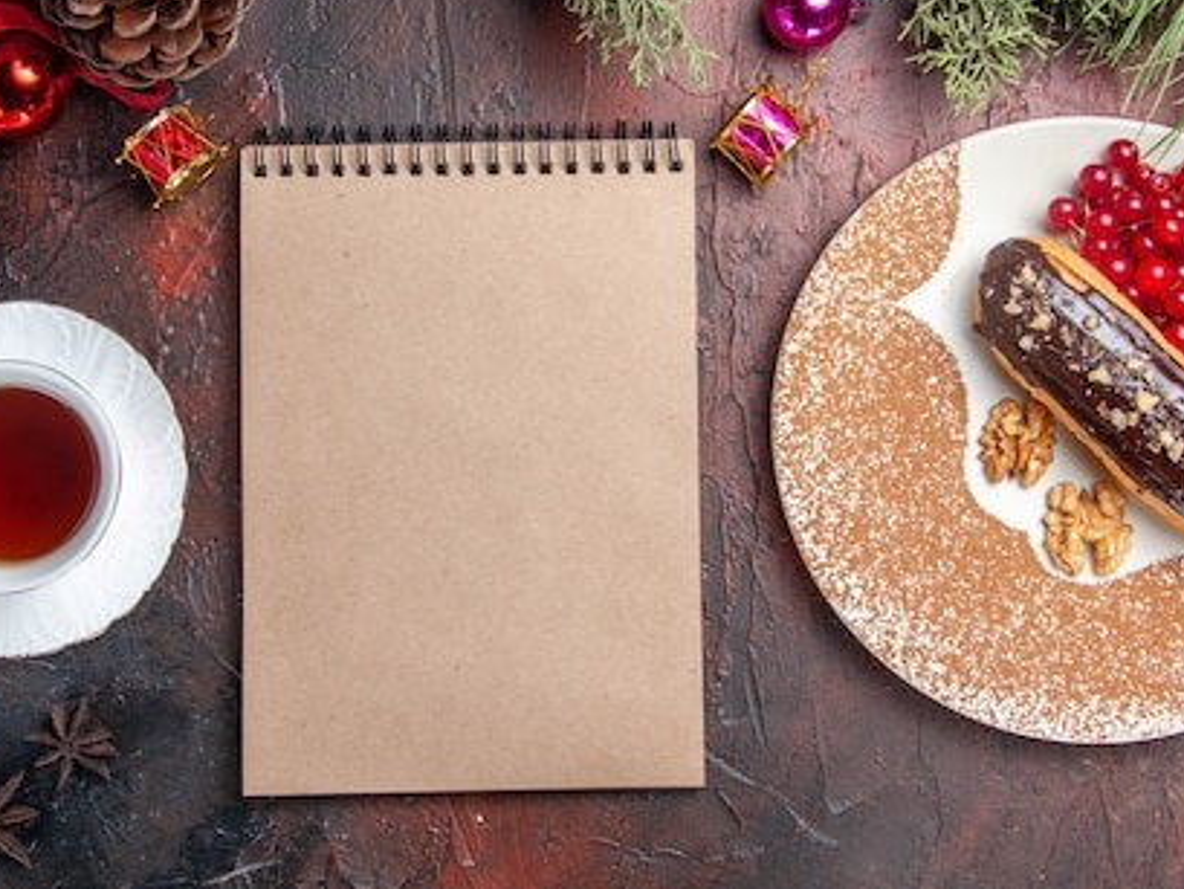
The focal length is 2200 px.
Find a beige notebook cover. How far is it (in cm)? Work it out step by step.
Pixel: (467, 464)
Opposite edges: (467, 146), (467, 789)
Apparent size = 789 - 146 = 643 px
Physical size ≈ 21.3 cm
Distance from the camera = focal length * physical size / apparent size = 2200 * 21.3 / 643 = 72.9 cm
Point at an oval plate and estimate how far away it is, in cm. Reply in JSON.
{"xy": [985, 537], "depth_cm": 73.3}
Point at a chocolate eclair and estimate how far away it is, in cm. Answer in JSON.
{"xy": [1130, 395], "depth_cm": 70.3}
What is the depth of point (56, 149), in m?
0.733
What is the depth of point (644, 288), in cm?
73.3
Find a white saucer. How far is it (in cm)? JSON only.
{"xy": [131, 516], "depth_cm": 71.0}
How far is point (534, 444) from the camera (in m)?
0.729
